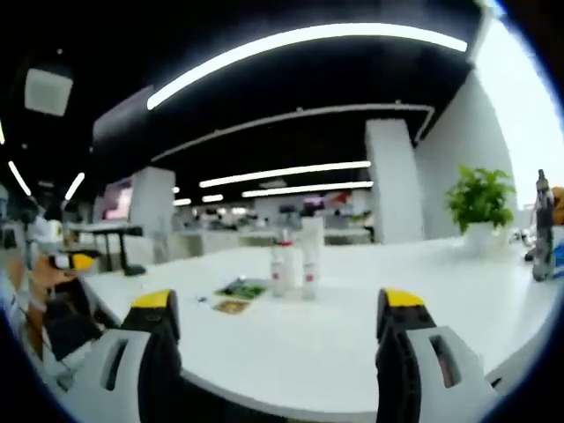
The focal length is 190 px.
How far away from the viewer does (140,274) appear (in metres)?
0.504

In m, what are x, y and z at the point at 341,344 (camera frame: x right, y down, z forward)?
(0.090, 0.194, 0.211)

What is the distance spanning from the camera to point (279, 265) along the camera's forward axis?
16.50 inches

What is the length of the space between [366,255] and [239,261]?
619mm

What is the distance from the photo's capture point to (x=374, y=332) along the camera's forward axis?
224 mm

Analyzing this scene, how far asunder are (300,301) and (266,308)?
81 mm

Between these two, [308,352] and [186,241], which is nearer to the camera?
[308,352]

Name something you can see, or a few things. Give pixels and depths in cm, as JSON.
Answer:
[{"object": "brown sachet", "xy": [232, 306], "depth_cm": 36.3}, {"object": "green sachet", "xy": [242, 287], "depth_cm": 48.6}, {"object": "table", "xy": [352, 326], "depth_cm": 25.5}]

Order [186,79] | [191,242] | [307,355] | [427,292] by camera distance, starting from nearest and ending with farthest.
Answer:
[307,355] → [427,292] → [186,79] → [191,242]

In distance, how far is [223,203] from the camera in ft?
16.715

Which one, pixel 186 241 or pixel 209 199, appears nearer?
pixel 186 241

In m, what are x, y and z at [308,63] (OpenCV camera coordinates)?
(0.372, -1.901, 1.827)

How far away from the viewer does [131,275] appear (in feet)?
1.560

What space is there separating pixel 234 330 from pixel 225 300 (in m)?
0.139

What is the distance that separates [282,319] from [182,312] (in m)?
0.205

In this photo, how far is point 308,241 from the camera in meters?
0.457

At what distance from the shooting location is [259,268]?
0.716 meters

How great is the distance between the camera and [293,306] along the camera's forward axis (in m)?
0.364
